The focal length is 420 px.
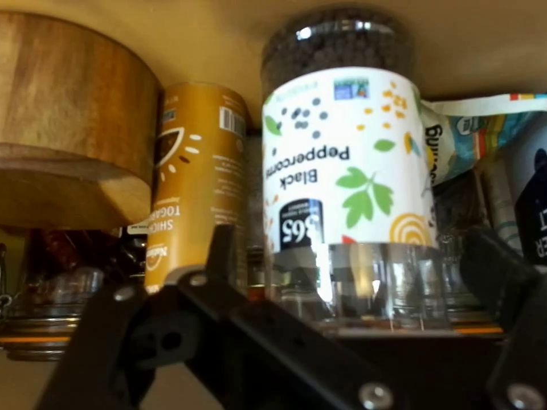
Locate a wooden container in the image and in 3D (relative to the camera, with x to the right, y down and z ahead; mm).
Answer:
[37,114], at (-86, -33, 152)

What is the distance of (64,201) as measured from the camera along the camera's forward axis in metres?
0.18

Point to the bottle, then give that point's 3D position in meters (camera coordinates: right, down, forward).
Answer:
(345, 165), at (0.025, -0.014, 0.145)

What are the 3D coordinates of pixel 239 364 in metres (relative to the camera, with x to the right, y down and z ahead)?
(-0.008, 0.037, 0.098)

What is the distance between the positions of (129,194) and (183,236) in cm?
3.0

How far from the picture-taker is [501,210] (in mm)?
275

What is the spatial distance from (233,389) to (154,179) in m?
0.12

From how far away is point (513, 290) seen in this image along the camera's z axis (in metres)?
0.13

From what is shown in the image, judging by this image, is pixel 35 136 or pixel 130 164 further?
pixel 130 164

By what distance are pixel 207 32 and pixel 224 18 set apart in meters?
0.01

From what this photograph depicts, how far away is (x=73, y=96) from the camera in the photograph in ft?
0.53

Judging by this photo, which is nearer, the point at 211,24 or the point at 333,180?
the point at 333,180

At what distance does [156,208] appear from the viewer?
197 mm

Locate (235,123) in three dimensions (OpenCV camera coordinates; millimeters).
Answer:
(-20, -42, 218)

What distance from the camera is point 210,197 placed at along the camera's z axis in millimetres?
196

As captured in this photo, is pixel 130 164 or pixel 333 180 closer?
pixel 333 180

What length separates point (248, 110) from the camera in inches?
9.45

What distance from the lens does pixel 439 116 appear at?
22.5cm

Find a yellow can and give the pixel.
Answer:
[202,171]
